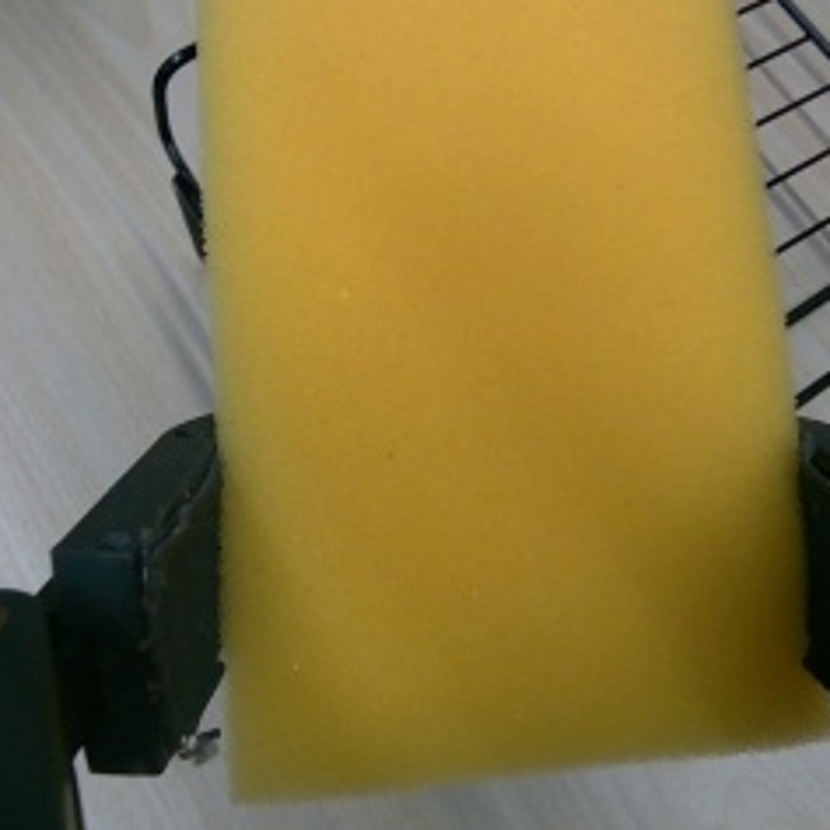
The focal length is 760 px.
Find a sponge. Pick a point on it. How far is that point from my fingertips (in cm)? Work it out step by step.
Where the fingertips would meet: pixel (500, 457), depth ≈ 11.2 cm
Sponge: pixel (488, 362), depth ≈ 8.6 cm
Ahead = object depth - fingertip depth = 8.6 - 11.2 = -2.6 cm
Right of the fingertips ≈ -0.3 cm
Down from the fingertips ≈ -1.2 cm
Total distance = √(ahead² + right² + down²) = √((-2.6)² + (-0.3)² + (-1.2)²) = 2.9 cm
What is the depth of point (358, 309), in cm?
8.7
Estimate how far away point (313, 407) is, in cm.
8.6
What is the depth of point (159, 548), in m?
0.069
